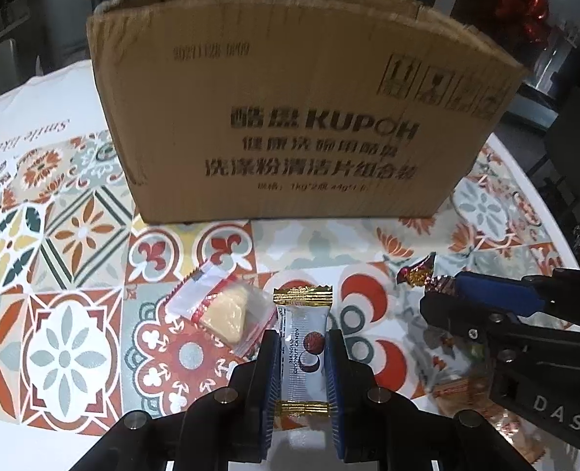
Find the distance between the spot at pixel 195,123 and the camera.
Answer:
~13.7 cm
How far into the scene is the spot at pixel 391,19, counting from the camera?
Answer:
~9.8 cm
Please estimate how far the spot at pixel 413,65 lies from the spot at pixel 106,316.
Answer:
~22.4 cm
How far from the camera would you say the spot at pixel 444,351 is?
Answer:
~17.2 cm
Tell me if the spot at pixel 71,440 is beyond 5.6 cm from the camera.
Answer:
yes
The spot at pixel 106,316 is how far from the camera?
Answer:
~16.2 cm
